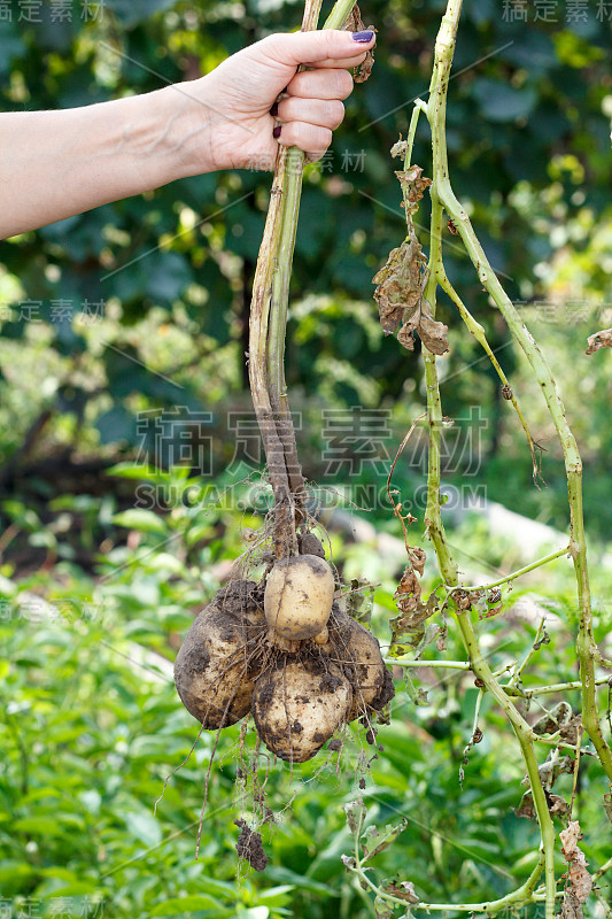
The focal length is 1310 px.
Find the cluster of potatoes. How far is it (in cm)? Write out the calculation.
Position in the image: (283, 659)
Edge pixels: (181, 648), (388, 673)
Span in pixels = √((388 − 181)² + (673 − 648)²) = 209 px
Real span ≈ 11.3 cm
Depth = focal length × real span / span in pixels = 1310 × 11.3 / 209 = 70.8 cm
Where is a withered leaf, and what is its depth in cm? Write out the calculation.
Position in the image: (409, 277)
Edge pixels: (402, 141), (411, 348)
Span in pixels = √((411 − 402)² + (348 − 141)²) = 207 px
Real span ≈ 10.3 cm
Depth = focal length × real span / span in pixels = 1310 × 10.3 / 207 = 65.2 cm
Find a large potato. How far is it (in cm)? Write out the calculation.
Position in the image: (219, 657)
Edge pixels: (204, 726), (238, 580)
Span in pixels = √((238 − 204)² + (726 − 580)²) = 150 px
Real span ≈ 8.1 cm
Depth = focal length × real span / span in pixels = 1310 × 8.1 / 150 = 70.7 cm
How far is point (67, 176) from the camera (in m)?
0.838
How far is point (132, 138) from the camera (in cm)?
83.3
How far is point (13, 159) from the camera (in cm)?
83.8
